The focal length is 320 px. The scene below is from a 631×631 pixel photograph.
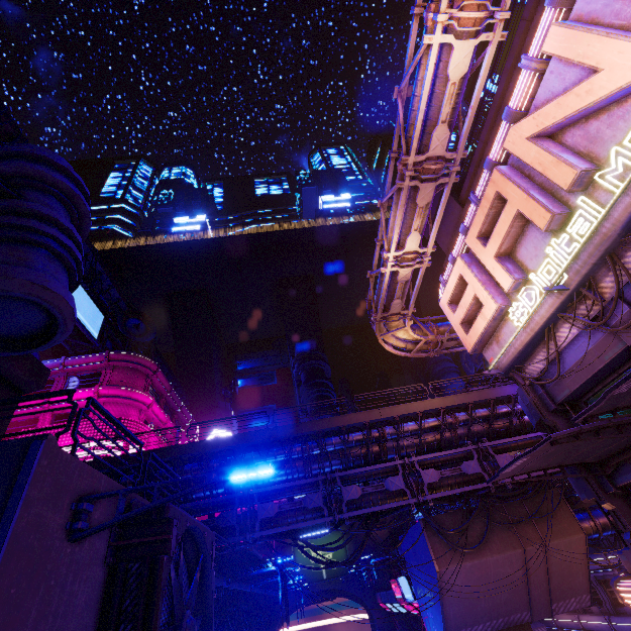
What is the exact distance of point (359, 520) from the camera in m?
19.0

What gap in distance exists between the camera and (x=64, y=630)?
476 centimetres

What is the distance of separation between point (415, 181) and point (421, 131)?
6.36 feet

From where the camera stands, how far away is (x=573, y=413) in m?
12.3

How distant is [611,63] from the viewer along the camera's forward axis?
25.1 feet

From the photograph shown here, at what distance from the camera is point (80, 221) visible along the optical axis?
1192 centimetres

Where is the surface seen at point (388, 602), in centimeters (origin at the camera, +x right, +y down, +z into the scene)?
(794, 3134, 3554)

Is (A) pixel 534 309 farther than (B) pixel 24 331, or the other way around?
(A) pixel 534 309

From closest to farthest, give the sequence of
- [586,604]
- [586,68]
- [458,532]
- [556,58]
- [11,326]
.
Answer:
[11,326] < [586,68] < [556,58] < [458,532] < [586,604]

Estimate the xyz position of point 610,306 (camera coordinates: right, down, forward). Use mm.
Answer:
(9224, -283, 10094)

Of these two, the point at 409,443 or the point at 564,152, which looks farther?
the point at 409,443

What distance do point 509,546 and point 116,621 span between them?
23.3m

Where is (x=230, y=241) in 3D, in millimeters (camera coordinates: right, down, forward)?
(-20052, -17416, 76273)

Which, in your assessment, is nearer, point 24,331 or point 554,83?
point 24,331

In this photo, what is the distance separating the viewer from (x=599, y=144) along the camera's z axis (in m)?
8.82

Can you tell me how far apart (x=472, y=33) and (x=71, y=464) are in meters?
16.6

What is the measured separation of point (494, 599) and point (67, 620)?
24.9 metres

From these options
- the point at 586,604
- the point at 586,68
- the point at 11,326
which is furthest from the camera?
the point at 586,604

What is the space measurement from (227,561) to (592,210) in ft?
54.5

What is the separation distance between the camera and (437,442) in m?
20.0

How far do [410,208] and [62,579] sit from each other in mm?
17113

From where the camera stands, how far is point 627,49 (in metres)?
7.30

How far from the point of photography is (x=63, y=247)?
936 centimetres
